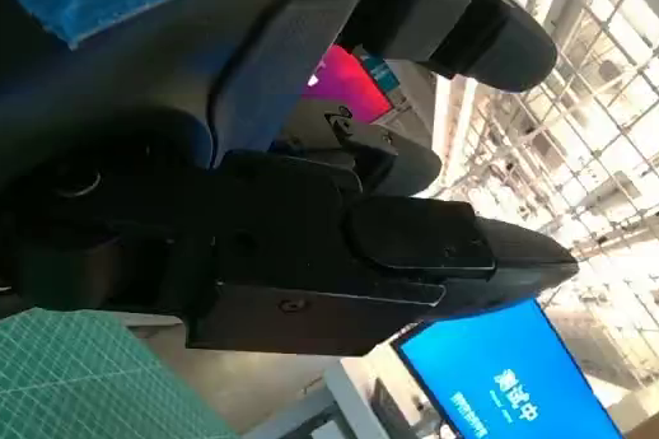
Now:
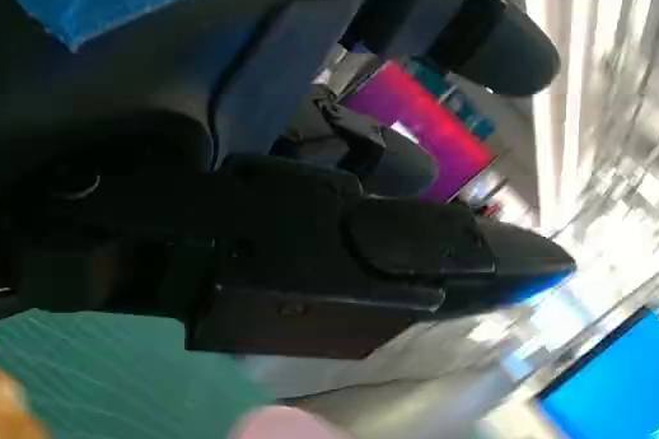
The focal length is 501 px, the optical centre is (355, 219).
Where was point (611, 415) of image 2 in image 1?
[457, 363]
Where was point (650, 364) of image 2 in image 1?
[498, 320]
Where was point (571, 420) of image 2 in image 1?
[422, 365]
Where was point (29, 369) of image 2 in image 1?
out of view
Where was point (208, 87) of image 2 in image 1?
on the gripper
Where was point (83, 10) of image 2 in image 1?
on the gripper
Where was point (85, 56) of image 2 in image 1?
on the gripper
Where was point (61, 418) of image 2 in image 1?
out of view
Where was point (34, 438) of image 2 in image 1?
out of view
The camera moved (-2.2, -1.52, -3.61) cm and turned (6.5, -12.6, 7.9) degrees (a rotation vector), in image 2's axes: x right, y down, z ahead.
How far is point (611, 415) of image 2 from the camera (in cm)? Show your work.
In image 1: (457, 363)
Lens distortion: small
Without the rotation = (457, 363) rotated by (-6.5, 12.6, -7.9) degrees = (612, 416)
Shift in x = 612 - 611 = 1 px, too small to triangulate
Estimated depth ~ 104.4 cm
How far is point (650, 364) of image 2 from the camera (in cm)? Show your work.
In image 1: (498, 320)
Lens distortion: small
Without the rotation = (498, 320) rotated by (-6.5, 12.6, -7.9) degrees = (653, 362)
Shift in x = 653 - 650 = 3 px, too small to triangulate
Estimated depth ~ 104.9 cm
